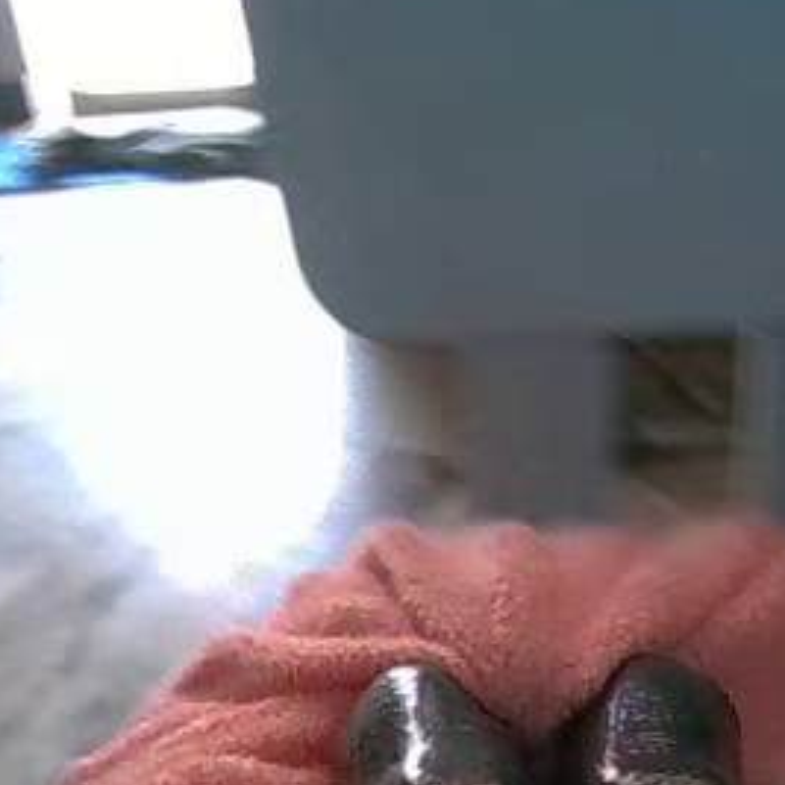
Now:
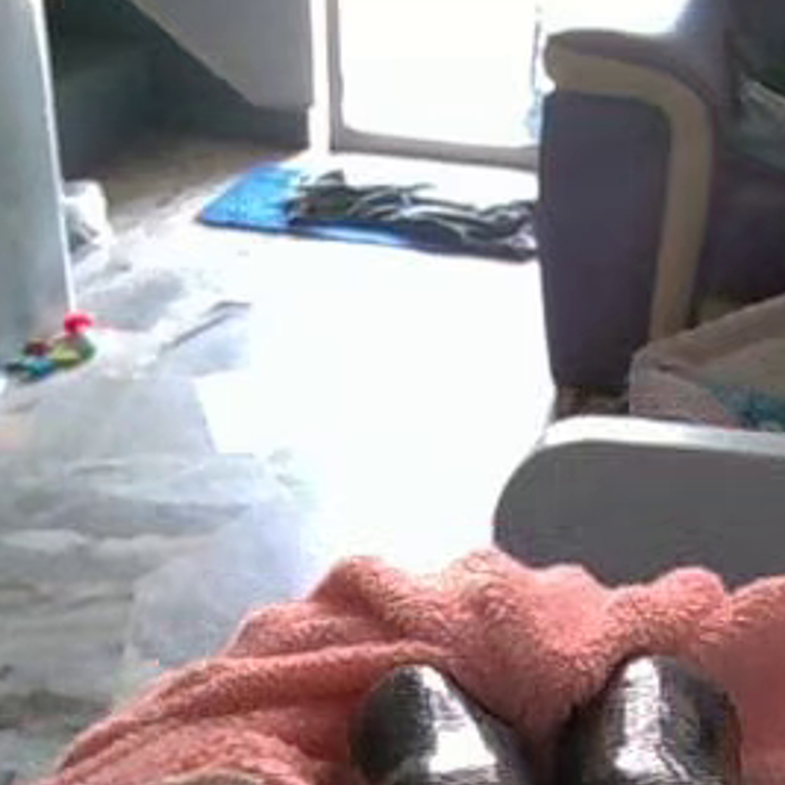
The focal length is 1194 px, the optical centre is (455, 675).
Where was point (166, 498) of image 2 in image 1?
out of view
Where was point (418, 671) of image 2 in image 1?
moved
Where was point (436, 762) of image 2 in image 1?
moved
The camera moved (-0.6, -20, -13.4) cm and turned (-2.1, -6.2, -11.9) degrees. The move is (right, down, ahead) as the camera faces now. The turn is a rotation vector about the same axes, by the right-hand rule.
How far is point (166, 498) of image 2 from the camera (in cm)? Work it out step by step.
Same point in image 1: out of view, so can't triangulate
Estimated depth ≈ 150.5 cm
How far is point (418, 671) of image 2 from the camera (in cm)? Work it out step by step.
Same point in image 1: it moved, so can't triangulate
Estimated depth ≈ 9.6 cm
